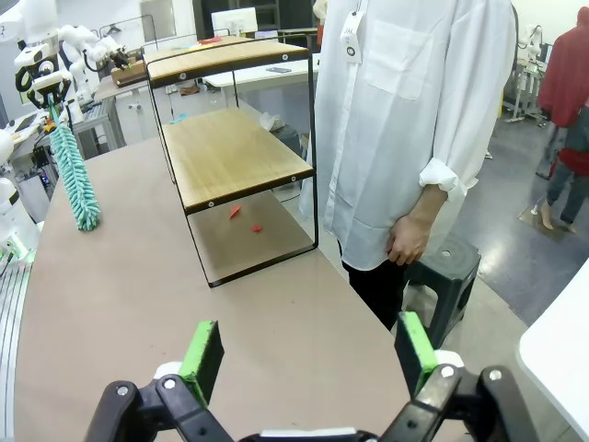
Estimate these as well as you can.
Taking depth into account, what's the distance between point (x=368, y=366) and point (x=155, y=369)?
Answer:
29.8cm
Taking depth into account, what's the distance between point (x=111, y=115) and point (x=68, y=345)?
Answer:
241.6cm
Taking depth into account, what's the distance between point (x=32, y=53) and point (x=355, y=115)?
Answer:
75.2cm
